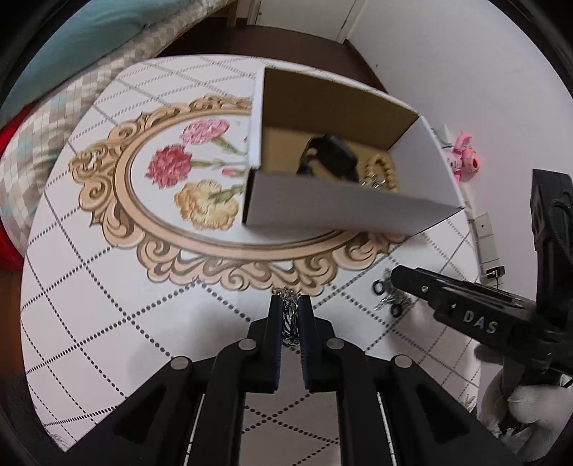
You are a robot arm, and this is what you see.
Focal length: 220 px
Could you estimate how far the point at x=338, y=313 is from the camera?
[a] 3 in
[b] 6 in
b
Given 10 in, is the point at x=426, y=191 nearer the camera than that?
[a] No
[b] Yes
b
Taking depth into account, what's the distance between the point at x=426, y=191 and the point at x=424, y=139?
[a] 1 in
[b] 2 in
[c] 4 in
b
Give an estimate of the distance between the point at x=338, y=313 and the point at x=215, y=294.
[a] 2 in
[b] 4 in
b
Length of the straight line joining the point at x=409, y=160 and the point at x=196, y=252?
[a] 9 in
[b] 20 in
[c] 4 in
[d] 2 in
a
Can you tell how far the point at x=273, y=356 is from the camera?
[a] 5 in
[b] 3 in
b
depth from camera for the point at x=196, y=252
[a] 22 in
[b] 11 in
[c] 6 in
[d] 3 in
c
